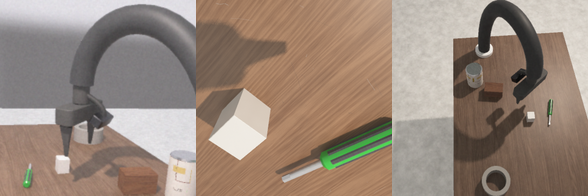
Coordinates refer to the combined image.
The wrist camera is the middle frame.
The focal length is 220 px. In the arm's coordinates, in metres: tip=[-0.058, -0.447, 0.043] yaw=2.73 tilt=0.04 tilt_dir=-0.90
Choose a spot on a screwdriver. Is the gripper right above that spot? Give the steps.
Screwdriver: pixel (354, 148)
Where the gripper would land: (285, 38)
Offset right in the picture ≈ 0.063 m
Offset up in the picture ≈ -0.094 m
Picture right, in the arm's axes = (cos(yaw), sin(yaw)) = (cos(2.73), sin(2.73)) = (-0.916, 0.400)
Picture up, in the arm's axes = (-sin(yaw), cos(yaw)) = (-0.400, -0.916)
Move = offset right × picture right + offset up × picture up = 0.063 × (-0.916, 0.400) + (-0.094) × (-0.400, -0.916) = (-0.020, 0.111) m
Goal = tip + move = (-0.058, -0.447) + (-0.020, 0.111) = (-0.078, -0.336) m
Distance to move = √((-0.020)² + 0.111²) = 0.113 m
Lined up (within 0.02 m)? 0.113 ≥ 0.02, so no
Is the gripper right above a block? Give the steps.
Block: pixel (241, 125)
Where the gripper would land: (285, 38)
Offset right in the picture ≈ -0.031 m
Offset up in the picture ≈ -0.053 m
Picture right, in the arm's axes = (cos(yaw), sin(yaw)) = (cos(2.73), sin(2.73)) = (-0.916, 0.400)
Picture up, in the arm's axes = (-sin(yaw), cos(yaw)) = (-0.400, -0.916)
Move = offset right × picture right + offset up × picture up = -0.031 × (-0.916, 0.400) + (-0.053) × (-0.400, -0.916) = (0.050, 0.036) m
Goal = tip + move = (-0.058, -0.447) + (0.050, 0.036) = (-0.008, -0.411) m
Distance to move = √(0.050² + 0.036²) = 0.062 m
Lined up (within 0.02 m)? 0.062 ≥ 0.02, so no
